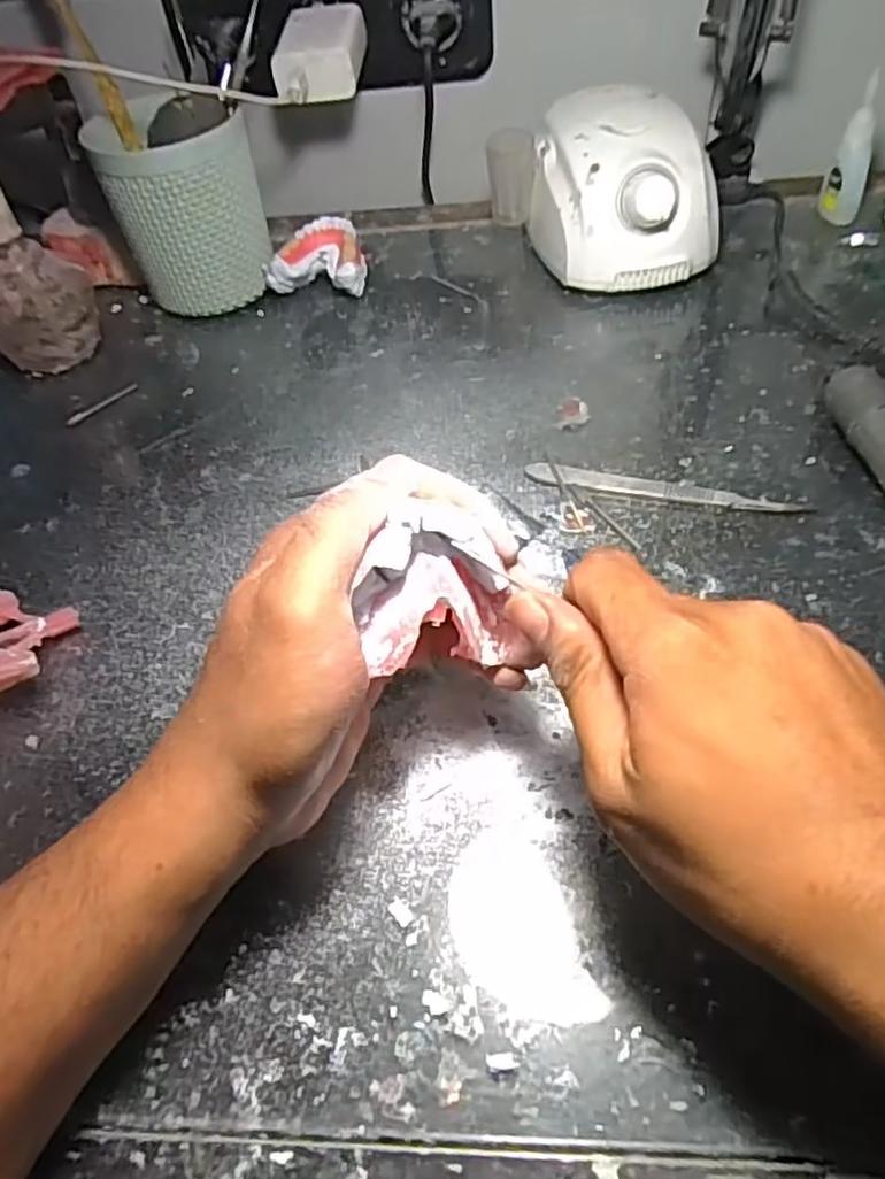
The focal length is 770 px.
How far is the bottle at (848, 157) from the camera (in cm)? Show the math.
Edges: (875, 68), (836, 226)
Actual size across the view ~ 10.6 cm
Size in pixels = sqrt((875 - 836)**2 + (226 - 68)**2) = 163 px
Depth = focal length * actual size / size in pixels = 770 * 10.6 / 163 = 50.1 cm
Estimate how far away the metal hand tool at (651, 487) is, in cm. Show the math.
Edges: (523, 471), (809, 511)
Actual size across the view ~ 14.2 cm
Size in pixels = sqrt((809 - 523)**2 + (511 - 471)**2) = 289 px
Depth = focal length * actual size / size in pixels = 770 * 14.2 / 289 = 37.8 cm
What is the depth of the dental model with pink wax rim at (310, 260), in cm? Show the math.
Edges: (266, 269), (368, 269)
Actual size across the view ~ 7.0 cm
Size in pixels = 368 - 266 = 102 px
Depth = focal length * actual size / size in pixels = 770 * 7.0 / 102 = 52.8 cm
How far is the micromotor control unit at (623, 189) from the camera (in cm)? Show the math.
Edges: (623, 84), (623, 292)
Actual size across the view ~ 13.6 cm
Size in pixels = 292 - 84 = 208 px
Depth = focal length * actual size / size in pixels = 770 * 13.6 / 208 = 50.3 cm
